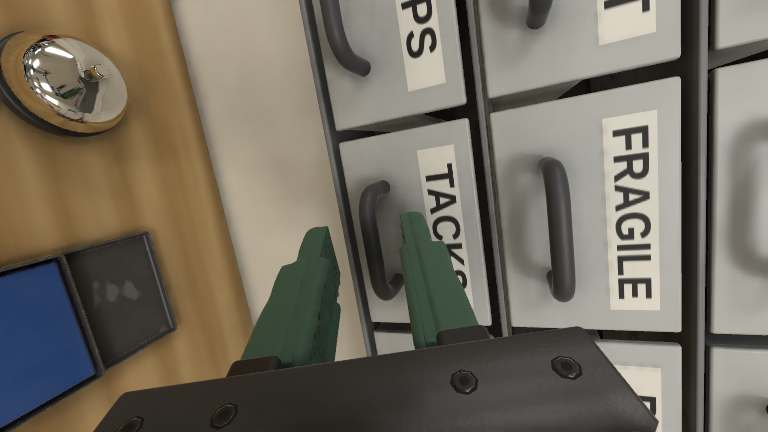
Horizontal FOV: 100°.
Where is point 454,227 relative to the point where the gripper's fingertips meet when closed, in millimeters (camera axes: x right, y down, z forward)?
(42, -8, 9)

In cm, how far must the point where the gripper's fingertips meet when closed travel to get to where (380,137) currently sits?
5.6

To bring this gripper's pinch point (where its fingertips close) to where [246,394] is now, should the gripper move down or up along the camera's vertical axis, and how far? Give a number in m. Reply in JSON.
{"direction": "down", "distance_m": 0.020}

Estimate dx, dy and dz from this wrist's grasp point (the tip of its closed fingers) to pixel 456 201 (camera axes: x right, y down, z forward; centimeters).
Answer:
(4.3, -2.1, 0.5)

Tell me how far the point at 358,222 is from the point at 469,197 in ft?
0.203

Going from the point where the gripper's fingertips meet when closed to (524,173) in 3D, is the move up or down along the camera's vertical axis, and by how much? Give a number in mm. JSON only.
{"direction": "up", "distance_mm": 33}

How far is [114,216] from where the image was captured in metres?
0.306

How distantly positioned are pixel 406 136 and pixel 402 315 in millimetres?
99

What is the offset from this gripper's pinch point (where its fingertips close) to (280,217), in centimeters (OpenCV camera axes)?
(-12.2, -1.2, 24.8)

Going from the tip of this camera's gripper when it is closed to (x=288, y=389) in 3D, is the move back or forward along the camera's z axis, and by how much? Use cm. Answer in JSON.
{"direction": "back", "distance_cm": 9.2}

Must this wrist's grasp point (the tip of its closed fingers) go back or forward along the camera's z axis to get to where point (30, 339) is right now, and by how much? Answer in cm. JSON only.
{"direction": "forward", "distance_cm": 8.4}

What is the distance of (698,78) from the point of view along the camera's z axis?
0.389 ft

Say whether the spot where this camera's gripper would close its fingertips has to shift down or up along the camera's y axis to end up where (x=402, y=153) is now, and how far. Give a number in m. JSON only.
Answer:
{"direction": "up", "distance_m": 0.045}

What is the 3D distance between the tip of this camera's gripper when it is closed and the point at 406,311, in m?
0.053

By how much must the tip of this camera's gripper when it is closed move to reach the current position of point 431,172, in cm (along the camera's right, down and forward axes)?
(3.1, -3.5, 0.6)

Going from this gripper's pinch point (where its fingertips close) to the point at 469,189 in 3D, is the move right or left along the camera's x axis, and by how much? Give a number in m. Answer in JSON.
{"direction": "right", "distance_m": 0.048}

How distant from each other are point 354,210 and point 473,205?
6.4cm

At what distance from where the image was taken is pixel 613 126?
13.0cm

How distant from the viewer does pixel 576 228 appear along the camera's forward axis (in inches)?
5.63

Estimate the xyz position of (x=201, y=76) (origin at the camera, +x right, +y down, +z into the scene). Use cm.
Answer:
(-22.3, -17.1, 39.4)
